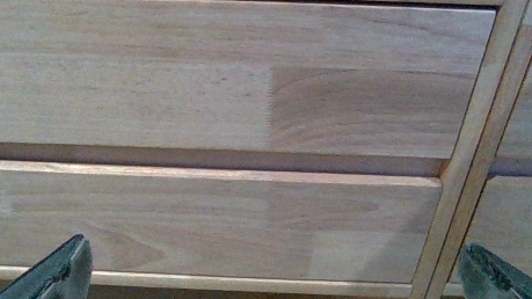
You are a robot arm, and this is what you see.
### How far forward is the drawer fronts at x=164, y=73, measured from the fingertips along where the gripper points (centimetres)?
28.5 centimetres.

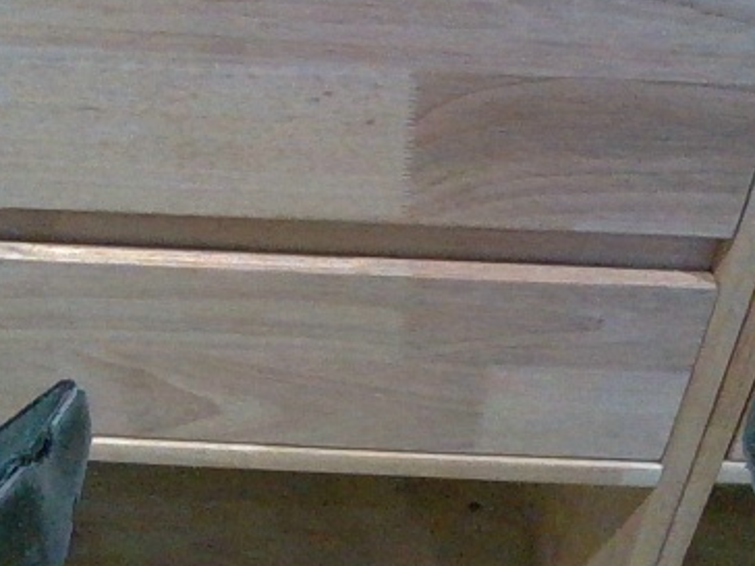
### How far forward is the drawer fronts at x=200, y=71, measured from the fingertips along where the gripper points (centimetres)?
28.7 centimetres.

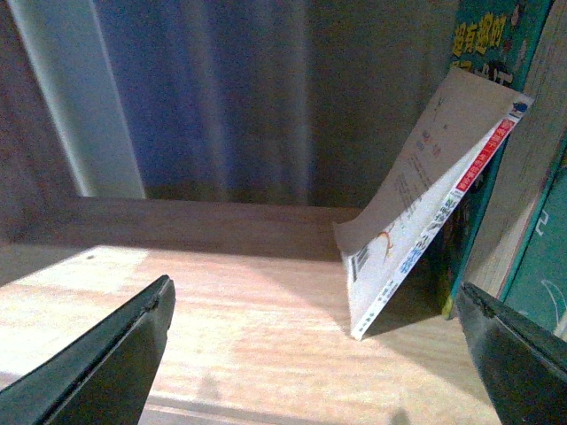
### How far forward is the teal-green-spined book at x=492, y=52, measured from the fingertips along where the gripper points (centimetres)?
18.7 centimetres.

